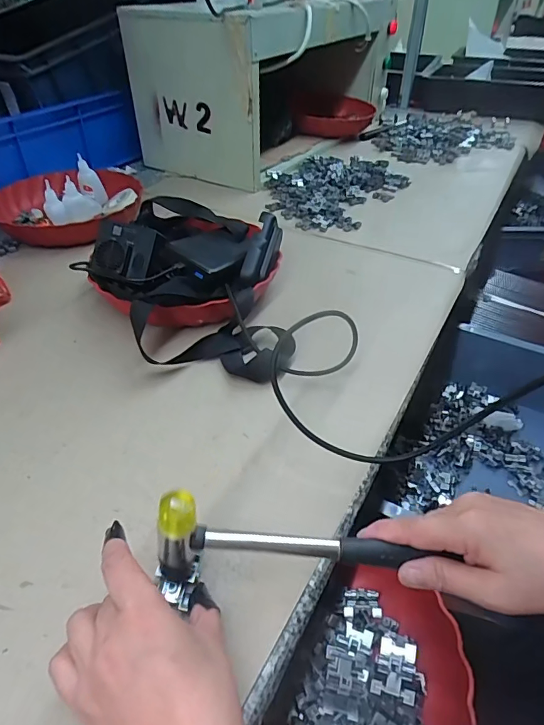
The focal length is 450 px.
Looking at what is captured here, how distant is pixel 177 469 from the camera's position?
399 mm

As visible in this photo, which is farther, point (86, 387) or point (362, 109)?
point (362, 109)

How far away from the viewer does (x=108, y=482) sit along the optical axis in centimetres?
39.3

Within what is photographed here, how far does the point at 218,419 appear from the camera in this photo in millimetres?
441

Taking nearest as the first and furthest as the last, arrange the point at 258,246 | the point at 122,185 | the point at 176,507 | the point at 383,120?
the point at 176,507 → the point at 258,246 → the point at 122,185 → the point at 383,120

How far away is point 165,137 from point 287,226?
388 millimetres

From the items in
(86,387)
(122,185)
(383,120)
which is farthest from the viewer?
(383,120)

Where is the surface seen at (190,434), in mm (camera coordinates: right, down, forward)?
(-77, 68, 427)

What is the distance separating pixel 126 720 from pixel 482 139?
4.280ft

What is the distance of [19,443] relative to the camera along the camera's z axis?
0.43 m

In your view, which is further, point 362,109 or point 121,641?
point 362,109

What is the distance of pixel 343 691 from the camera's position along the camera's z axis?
0.36m

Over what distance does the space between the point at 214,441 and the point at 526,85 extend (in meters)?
1.49

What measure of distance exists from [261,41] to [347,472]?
794 mm

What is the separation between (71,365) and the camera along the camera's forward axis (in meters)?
0.51

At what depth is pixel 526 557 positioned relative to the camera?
26.5 cm

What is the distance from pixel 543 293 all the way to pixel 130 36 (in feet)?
3.39

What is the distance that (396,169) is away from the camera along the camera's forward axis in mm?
969

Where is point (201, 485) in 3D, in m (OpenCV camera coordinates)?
(-0.061, 0.105, 0.387)

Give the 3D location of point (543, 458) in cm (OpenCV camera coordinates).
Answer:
(43.0, 15.2, 72.4)

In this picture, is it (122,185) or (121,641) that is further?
(122,185)

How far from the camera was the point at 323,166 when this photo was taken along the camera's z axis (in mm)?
955

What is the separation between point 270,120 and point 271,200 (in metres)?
0.31
